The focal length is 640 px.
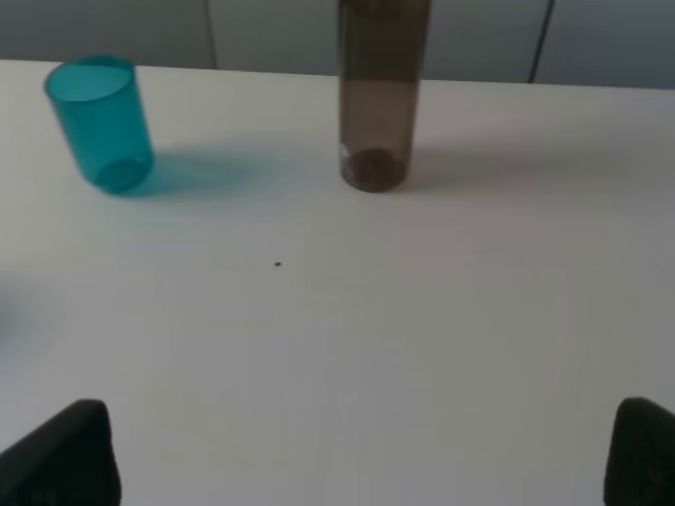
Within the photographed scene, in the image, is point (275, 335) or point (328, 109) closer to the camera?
point (275, 335)

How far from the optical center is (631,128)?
598mm

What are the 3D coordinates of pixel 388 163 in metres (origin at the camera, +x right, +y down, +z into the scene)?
(0.040, -0.074, 0.524)

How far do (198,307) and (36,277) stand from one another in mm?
130

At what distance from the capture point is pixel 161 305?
0.466 metres

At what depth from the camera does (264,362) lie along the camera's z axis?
430 millimetres

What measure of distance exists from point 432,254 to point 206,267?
174mm

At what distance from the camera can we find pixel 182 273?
1.596ft

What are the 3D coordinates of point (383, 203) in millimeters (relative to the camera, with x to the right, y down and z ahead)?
(36, -42, 531)

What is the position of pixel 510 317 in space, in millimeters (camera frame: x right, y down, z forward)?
(120, 45, 450)

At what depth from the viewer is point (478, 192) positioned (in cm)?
54.0

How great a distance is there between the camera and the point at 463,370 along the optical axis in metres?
0.422

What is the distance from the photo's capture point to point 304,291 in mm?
471

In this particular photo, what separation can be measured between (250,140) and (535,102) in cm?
27.3

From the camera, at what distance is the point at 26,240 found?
51.2cm

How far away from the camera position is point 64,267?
0.494 metres

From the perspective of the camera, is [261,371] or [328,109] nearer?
[261,371]

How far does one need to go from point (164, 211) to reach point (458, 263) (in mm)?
242

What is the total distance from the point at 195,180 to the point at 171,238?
68 mm

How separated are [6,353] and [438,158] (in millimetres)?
371

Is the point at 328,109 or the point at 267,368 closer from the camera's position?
the point at 267,368
